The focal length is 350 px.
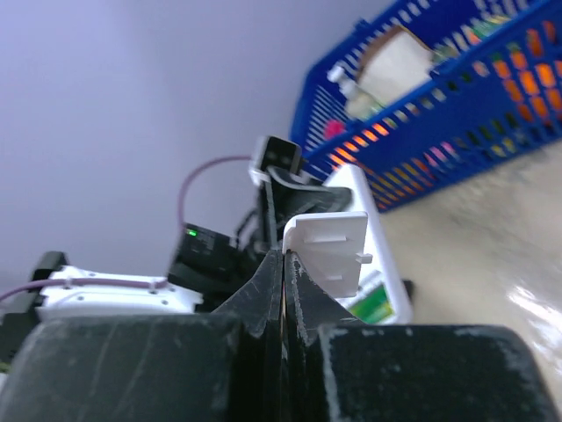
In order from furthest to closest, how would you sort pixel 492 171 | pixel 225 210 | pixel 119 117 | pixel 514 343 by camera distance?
1. pixel 225 210
2. pixel 119 117
3. pixel 492 171
4. pixel 514 343

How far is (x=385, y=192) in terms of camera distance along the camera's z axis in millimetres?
562

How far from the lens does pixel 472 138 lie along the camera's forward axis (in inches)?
17.67

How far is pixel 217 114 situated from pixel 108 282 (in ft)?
1.306

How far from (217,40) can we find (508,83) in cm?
48.2

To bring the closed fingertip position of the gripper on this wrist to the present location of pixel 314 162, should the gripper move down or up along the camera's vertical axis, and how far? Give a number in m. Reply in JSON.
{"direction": "up", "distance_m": 0.097}

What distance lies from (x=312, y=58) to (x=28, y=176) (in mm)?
575

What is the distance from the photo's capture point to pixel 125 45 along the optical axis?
58.4 cm

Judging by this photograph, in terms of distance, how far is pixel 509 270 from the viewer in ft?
1.338

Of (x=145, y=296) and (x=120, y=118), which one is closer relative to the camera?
(x=145, y=296)

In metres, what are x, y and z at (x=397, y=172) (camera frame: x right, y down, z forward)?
(0.165, -0.066, 0.521)

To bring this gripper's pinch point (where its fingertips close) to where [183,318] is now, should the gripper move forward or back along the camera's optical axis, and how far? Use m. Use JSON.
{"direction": "back", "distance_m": 0.115}

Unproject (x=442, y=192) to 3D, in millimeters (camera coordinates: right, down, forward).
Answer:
(244, -37, 544)

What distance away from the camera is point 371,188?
55.9 cm

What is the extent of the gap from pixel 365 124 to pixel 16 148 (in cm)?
58.8

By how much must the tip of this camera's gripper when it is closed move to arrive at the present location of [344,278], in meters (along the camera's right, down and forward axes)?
(0.027, 0.010, 0.006)

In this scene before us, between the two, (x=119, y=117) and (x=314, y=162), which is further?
(x=119, y=117)

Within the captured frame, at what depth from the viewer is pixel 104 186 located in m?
0.660

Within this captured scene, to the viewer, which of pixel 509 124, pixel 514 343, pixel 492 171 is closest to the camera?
pixel 514 343

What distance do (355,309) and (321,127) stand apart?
0.456 meters

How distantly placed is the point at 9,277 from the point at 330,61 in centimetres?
74.9

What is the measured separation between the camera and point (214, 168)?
716 millimetres

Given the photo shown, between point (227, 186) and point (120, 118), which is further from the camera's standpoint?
point (227, 186)

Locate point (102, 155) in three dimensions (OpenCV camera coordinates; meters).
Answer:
(-0.345, -0.114, 0.638)

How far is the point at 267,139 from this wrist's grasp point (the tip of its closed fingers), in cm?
24.1

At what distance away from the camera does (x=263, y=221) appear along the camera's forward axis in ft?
1.039

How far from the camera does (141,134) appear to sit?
2.119 feet
